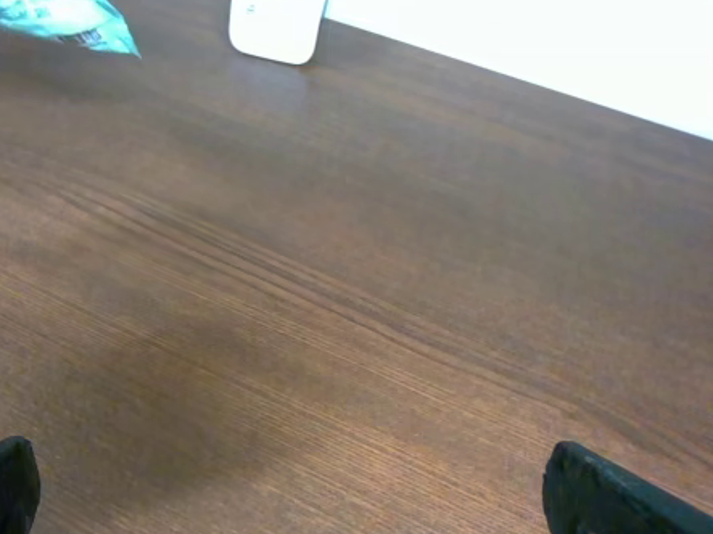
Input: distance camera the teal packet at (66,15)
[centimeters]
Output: The depth is 29.5 cm.
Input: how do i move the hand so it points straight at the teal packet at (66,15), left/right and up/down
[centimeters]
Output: Jog 12.9 cm left and 8.4 cm up.
